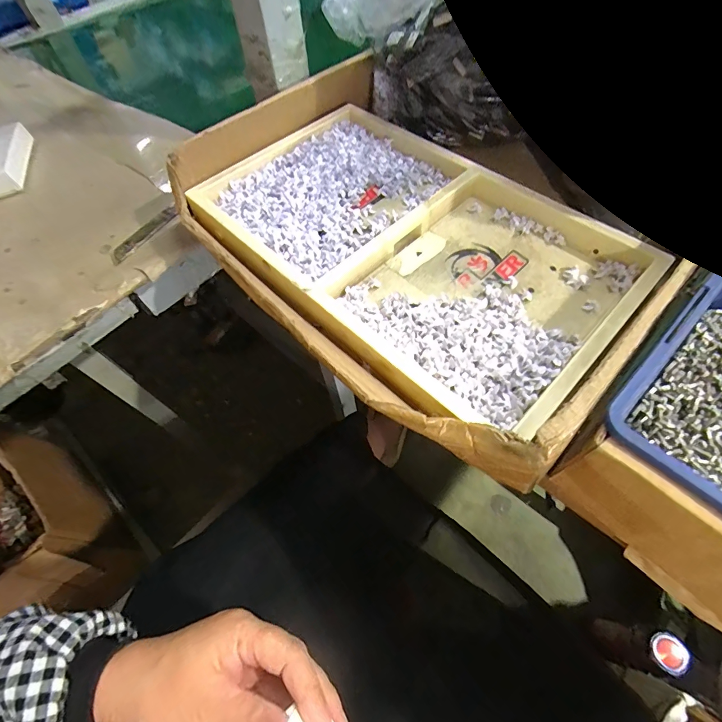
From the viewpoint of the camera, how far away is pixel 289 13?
299 mm

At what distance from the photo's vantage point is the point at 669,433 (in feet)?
0.58

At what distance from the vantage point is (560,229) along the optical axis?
288mm

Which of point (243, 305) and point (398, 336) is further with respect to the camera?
point (243, 305)

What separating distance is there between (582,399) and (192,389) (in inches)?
43.42

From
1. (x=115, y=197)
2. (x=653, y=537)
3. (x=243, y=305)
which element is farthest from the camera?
(x=243, y=305)

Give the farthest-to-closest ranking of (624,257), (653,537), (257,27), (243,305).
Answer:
(243,305) → (257,27) → (624,257) → (653,537)

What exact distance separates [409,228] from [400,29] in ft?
0.53

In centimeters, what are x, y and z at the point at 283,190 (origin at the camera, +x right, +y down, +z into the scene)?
(-6.6, -14.4, 31.1)

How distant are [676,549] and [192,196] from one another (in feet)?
1.29

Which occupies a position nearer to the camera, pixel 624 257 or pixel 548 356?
pixel 548 356

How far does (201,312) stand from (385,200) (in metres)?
0.98

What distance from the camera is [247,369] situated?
44.38 inches

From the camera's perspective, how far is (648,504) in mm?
162

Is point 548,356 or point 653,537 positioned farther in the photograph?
point 548,356

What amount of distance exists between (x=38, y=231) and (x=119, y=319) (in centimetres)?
13.3

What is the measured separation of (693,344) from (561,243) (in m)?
0.13

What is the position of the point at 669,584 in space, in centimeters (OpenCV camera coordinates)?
(15.3, 11.1, 18.3)

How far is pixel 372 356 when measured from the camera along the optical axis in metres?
0.23

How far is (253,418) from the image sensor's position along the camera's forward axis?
110.0 cm

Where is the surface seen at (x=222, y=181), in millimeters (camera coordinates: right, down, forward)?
(-120, -157, 321)

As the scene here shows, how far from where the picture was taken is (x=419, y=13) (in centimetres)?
28.3

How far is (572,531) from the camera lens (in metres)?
0.86
